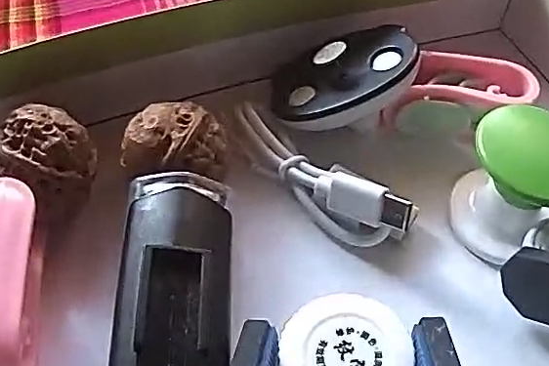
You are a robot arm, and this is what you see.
<question>If we keep only the pixel columns to the right of the black lighter's center, is the green-topped button seen at 534,158's center kept?</question>
<answer>Yes</answer>
<question>If the green-topped button seen at 534,158 tows the small white-capped bottle seen at 346,361 behind it, which way is the pair heading in the image, right or left?</question>
<answer>Right</answer>
<question>If a vertical crop line were drawn between the black lighter and the black-and-white disc, which side, left or right, should you keep to retain the black-and-white disc?</question>
<answer>Right</answer>
<question>A laser rangefinder at the camera fires one pulse that strikes both the black-and-white disc and the small white-capped bottle seen at 346,361. Does the reflection off the black-and-white disc come back later?</question>
<answer>Yes</answer>
